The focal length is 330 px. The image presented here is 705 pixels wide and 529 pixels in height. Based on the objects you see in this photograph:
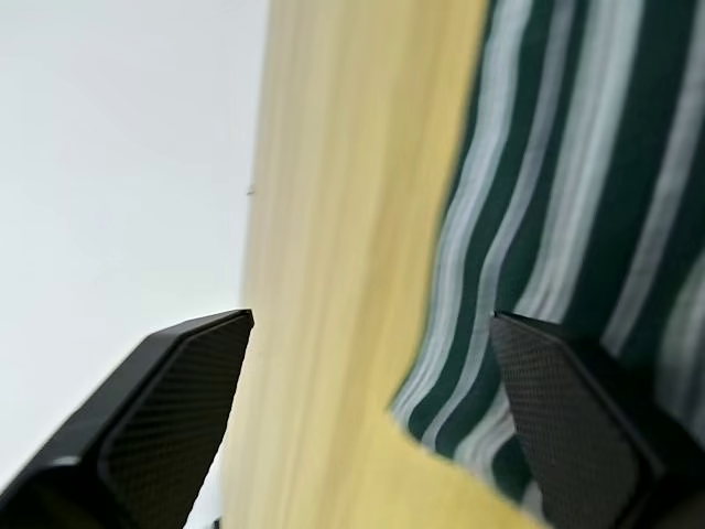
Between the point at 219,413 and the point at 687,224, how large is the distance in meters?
0.12

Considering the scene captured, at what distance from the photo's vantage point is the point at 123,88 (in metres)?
0.44

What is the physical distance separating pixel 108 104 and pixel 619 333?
59.3 cm

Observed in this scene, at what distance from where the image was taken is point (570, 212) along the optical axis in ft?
0.33

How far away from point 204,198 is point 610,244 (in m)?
0.54

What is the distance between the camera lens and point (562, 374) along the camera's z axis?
0.06 meters

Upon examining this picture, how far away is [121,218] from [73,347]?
0.22 m

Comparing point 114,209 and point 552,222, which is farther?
point 114,209

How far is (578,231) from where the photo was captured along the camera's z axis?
0.10 meters

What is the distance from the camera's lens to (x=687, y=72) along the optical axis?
0.08 meters

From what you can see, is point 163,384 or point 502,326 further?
point 502,326

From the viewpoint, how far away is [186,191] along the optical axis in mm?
504

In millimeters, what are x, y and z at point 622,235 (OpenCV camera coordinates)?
(70, -13, 88)

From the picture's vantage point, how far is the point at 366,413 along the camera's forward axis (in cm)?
19.6

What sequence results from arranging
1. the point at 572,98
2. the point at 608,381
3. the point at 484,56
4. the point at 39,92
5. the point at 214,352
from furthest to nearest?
the point at 39,92 > the point at 484,56 > the point at 572,98 > the point at 214,352 > the point at 608,381

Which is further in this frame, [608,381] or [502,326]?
[502,326]

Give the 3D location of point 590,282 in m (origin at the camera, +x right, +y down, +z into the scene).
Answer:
(0.066, -0.001, 0.094)

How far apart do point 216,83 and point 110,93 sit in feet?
0.44

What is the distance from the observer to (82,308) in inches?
19.92

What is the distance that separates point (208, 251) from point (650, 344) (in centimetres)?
56.0

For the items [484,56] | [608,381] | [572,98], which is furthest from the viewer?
[484,56]

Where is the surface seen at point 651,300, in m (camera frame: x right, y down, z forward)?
(0.072, 0.003, 0.081)

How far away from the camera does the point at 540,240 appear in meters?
0.11
